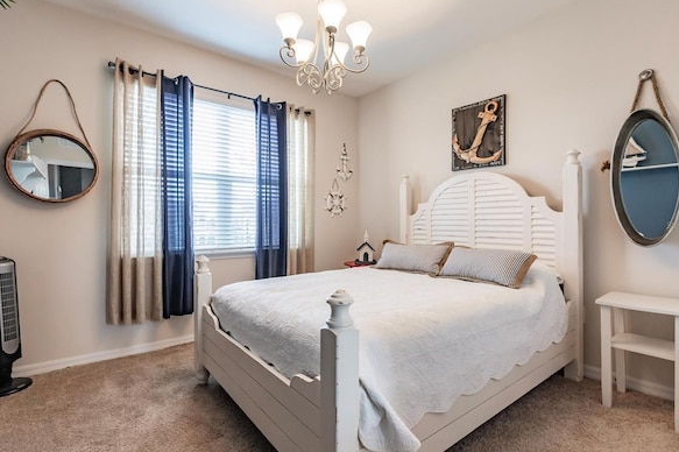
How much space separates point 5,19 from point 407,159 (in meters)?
3.42

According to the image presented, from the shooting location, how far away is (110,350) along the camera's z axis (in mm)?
2779

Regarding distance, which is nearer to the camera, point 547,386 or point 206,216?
point 547,386

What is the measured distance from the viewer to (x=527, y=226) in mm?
2709

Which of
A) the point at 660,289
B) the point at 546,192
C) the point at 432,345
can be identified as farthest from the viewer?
the point at 546,192

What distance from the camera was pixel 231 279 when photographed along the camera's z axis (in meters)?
3.40

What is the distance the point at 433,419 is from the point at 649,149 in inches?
82.2

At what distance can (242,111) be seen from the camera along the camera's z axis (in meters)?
3.46

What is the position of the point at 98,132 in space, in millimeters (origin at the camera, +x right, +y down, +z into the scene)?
(-1888, -734, 2716)

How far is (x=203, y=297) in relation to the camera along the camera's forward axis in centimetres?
230

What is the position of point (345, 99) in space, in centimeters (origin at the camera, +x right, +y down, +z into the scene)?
(7, -154, 426)

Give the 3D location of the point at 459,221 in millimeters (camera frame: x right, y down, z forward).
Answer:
(1076, -37, 3155)

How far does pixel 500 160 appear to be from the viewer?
2.98 meters

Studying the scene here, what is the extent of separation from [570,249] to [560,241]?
9 centimetres

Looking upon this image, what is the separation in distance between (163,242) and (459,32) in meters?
3.03

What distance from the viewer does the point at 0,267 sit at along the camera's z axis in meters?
2.14

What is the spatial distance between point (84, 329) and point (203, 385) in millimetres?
1162

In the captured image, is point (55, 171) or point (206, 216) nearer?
point (55, 171)

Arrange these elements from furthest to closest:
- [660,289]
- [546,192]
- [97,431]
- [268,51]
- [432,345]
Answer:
1. [268,51]
2. [546,192]
3. [660,289]
4. [97,431]
5. [432,345]

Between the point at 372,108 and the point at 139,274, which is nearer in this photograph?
the point at 139,274

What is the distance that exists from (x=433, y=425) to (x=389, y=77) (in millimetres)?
3390

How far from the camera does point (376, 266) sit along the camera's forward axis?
3.22m

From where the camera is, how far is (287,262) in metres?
3.61
